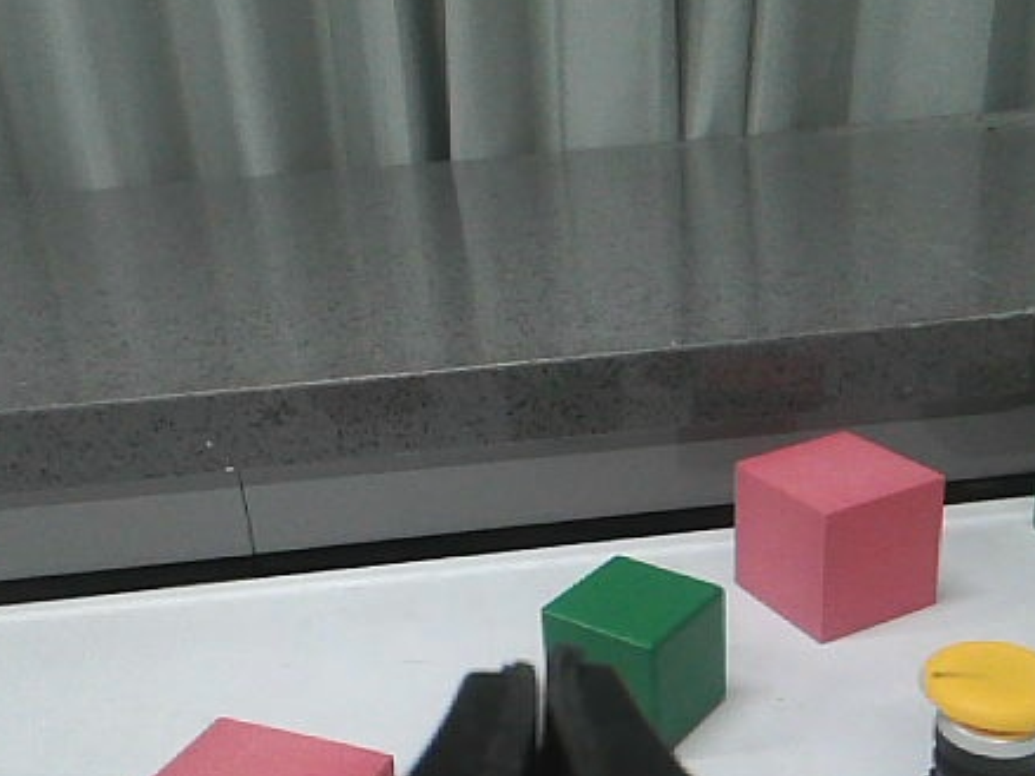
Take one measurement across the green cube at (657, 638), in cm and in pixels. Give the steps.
Physical size ≈ 6.8 cm
Edge pixels: (580, 581), (726, 690)
Size in pixels = sqrt((726 - 580)^2 + (690 - 581)^2) = 182 px
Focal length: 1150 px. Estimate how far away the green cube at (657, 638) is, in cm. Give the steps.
Depth = focal length * physical size / size in pixels = 1150 * 6.8 / 182 = 43.0 cm
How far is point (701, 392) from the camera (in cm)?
53.5
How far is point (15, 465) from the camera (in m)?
0.526
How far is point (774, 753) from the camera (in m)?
0.411
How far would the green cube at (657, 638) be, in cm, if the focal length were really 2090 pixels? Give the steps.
Depth = focal length * physical size / size in pixels = 2090 * 6.8 / 182 = 78.1 cm
